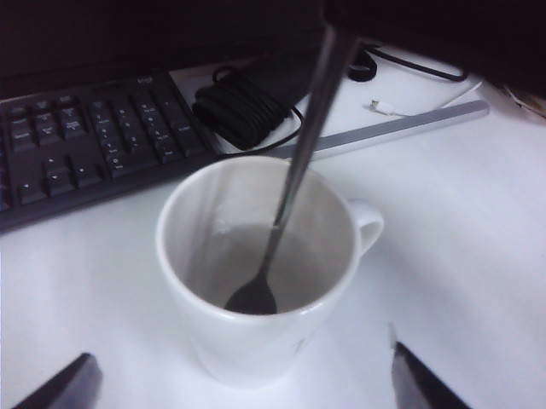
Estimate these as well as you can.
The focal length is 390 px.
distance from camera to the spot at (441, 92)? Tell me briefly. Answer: Roughly 45 cm.
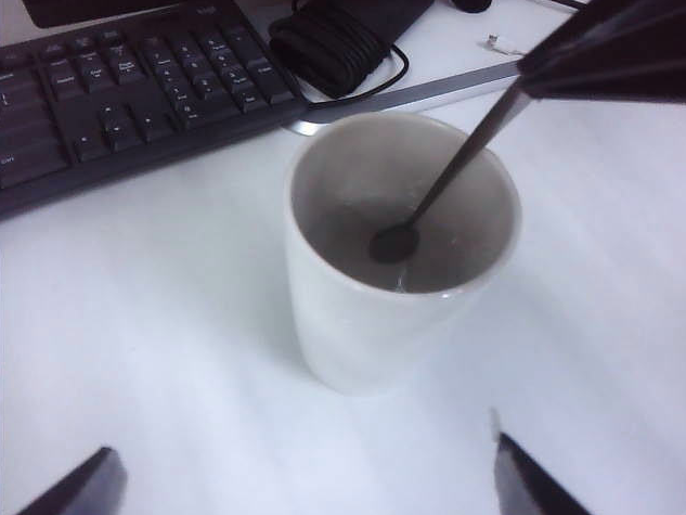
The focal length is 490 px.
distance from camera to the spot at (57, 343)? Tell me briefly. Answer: Roughly 26 cm.
